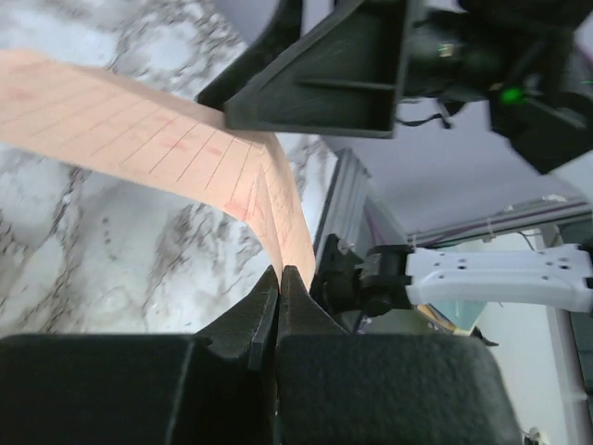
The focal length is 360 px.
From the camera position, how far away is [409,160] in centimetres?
72.4

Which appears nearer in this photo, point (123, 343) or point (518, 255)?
point (123, 343)

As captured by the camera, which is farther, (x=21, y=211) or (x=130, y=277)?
(x=130, y=277)

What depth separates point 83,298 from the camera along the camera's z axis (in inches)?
12.42

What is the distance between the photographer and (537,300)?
0.41m

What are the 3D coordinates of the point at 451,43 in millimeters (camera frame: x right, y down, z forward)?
(95, -114, 224)

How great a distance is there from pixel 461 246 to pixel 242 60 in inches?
29.04

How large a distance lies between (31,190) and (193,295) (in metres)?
0.18

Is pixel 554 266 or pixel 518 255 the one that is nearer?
pixel 554 266

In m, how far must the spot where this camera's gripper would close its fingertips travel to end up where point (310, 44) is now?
0.10

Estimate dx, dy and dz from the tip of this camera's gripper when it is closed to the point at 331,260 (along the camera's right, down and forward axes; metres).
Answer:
(0.059, 0.036, 0.455)

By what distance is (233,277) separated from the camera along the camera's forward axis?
0.45 m

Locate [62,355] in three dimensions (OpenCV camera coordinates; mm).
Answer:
(-22, 12, 33)

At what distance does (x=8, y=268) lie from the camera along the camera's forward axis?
0.28 meters

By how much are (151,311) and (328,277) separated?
0.931ft

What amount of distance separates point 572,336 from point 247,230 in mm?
2232

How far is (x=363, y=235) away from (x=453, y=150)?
232mm

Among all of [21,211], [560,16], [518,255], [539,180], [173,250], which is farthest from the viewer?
[539,180]

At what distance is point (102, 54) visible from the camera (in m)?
0.38

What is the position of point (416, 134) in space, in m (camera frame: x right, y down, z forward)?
(0.217, -0.171, 0.671)

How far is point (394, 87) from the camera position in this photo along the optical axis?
0.568ft

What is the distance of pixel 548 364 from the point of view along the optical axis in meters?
1.90

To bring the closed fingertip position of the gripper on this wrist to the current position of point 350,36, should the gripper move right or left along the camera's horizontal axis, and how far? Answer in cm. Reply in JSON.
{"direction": "right", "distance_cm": 3.1}

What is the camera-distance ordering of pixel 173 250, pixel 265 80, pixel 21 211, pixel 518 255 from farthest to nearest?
pixel 518 255, pixel 173 250, pixel 21 211, pixel 265 80

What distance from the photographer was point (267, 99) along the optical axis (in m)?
0.17

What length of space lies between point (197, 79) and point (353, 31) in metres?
0.36

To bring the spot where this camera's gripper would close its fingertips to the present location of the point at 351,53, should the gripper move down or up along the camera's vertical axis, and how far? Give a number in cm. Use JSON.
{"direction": "up", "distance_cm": 10.2}
